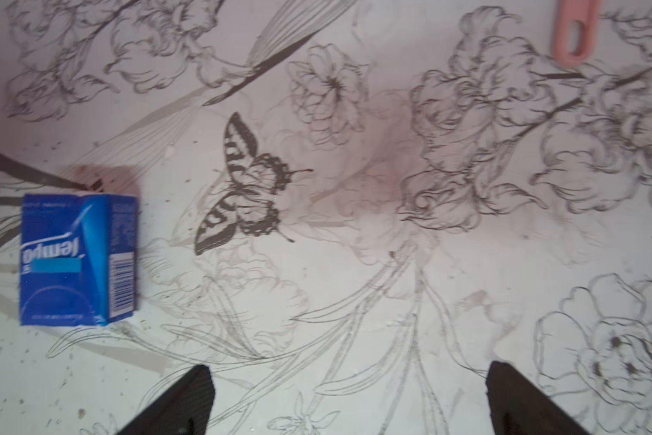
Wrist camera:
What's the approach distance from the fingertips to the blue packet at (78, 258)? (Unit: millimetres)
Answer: roughly 77 millimetres
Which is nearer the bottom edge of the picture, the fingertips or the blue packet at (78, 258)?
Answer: the fingertips
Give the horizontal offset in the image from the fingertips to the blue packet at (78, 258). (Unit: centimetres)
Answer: 16 centimetres to the left
